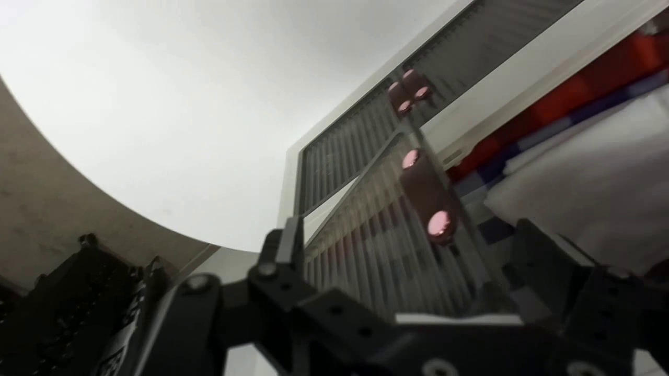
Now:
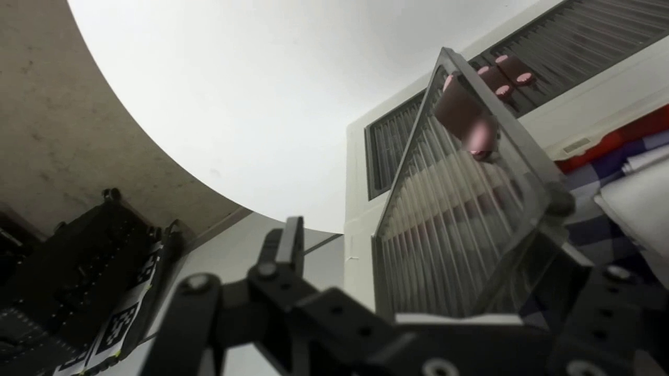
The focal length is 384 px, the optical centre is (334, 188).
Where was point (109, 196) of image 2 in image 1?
[85, 242]
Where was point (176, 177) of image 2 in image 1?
hidden
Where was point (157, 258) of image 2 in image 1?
[140, 298]
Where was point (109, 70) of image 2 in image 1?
[46, 126]
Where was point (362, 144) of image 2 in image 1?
[295, 169]
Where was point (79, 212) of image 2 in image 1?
[58, 262]
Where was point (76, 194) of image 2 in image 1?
[52, 244]
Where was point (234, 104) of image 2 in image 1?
[173, 143]
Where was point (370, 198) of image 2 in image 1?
hidden
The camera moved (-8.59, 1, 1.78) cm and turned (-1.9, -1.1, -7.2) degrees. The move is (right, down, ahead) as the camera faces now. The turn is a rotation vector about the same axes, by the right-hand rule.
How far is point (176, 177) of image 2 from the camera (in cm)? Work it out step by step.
Match in image 1: hidden, so can't triangulate
Depth ≈ 169.3 cm
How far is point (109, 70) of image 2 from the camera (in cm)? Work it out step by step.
Match in image 1: (46, 126)
Lens distortion: small
With the camera's turn undone = (46, 126) rotated by (1.9, 1.1, 7.2) degrees = (66, 79)
Disparity in x = 66 − 109 = -43 px
Pixels from centre = 66 − 334 = -268 px
Depth = (focal length × move right − pixels from centre × move ahead) / disparity = (384 × (-8.59) − (-268) × 1.78) / (-43) = (-3298.56 − (-477.04)) / (-43) = -2821.52 / (-43) = 65.6 cm
